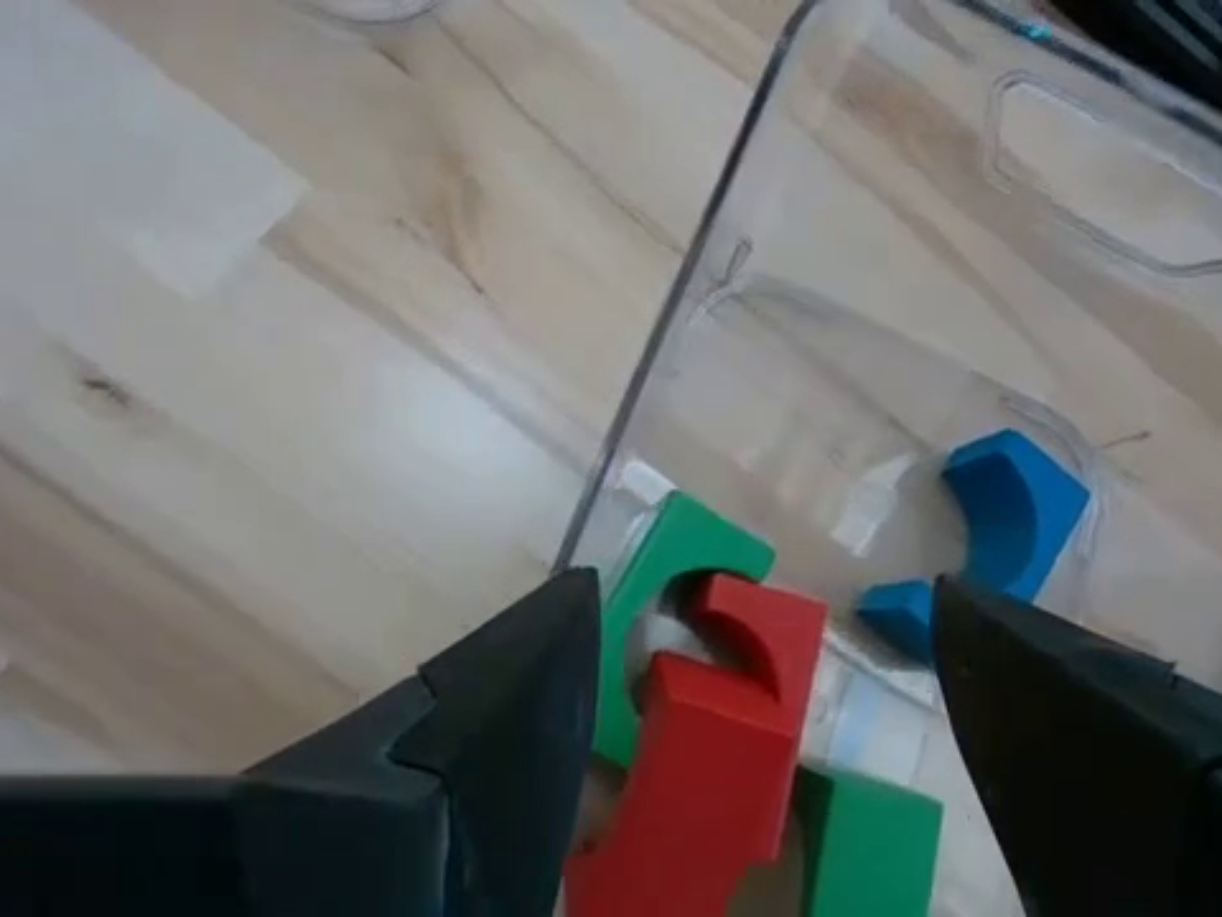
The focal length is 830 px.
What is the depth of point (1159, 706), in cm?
6.7
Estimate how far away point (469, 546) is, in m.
0.213
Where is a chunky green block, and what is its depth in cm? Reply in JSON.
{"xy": [869, 818], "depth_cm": 19.1}
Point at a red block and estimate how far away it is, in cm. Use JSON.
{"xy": [698, 818], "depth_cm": 17.4}
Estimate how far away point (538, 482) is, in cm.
22.1
